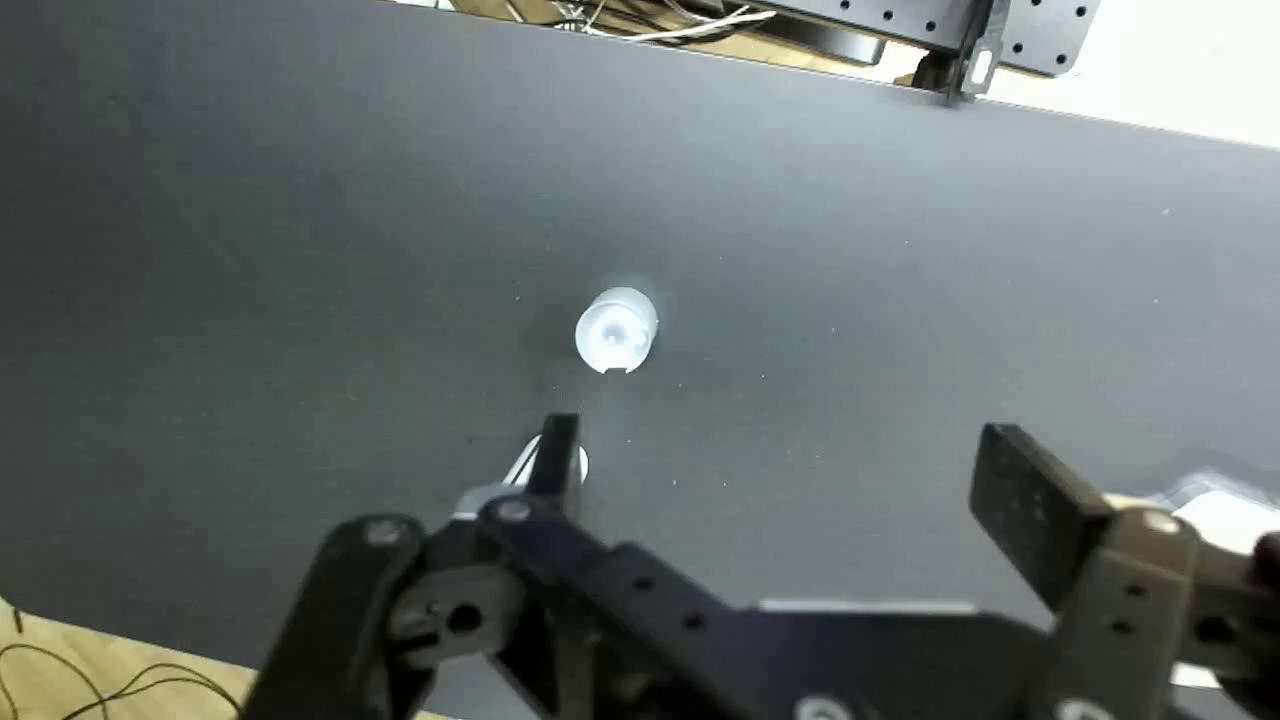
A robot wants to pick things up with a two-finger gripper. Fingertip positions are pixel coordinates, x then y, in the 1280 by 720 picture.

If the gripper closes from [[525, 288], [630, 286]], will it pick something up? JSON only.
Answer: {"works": false, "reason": "slips"}

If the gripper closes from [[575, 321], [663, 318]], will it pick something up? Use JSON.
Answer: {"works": true}

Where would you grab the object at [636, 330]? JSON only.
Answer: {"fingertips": [[576, 303], [661, 348]]}

